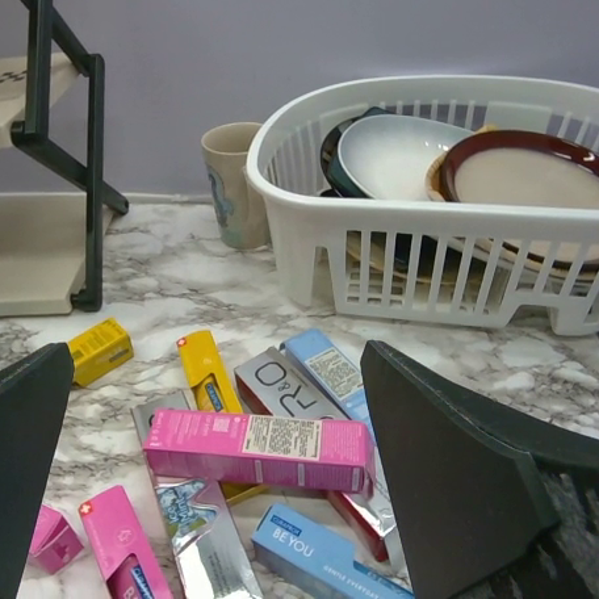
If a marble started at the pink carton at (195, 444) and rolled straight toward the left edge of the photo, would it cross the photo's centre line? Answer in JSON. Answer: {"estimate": "no"}
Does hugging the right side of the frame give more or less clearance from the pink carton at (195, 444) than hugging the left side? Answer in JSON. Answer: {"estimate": "more"}
